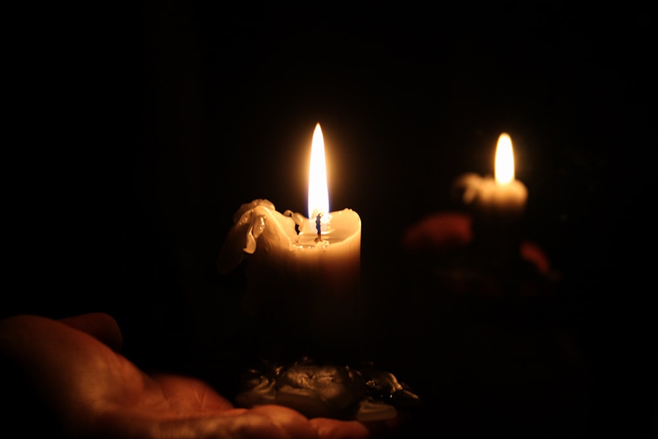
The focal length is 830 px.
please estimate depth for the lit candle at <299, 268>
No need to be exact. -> 45cm
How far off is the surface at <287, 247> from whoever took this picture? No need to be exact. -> 45cm
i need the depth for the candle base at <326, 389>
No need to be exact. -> 44cm
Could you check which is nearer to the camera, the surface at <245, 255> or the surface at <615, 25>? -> The surface at <245, 255>
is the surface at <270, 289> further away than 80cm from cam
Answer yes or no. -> No
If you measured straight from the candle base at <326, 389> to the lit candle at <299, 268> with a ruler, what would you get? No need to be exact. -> 7cm
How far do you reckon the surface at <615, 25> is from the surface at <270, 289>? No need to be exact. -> 34cm
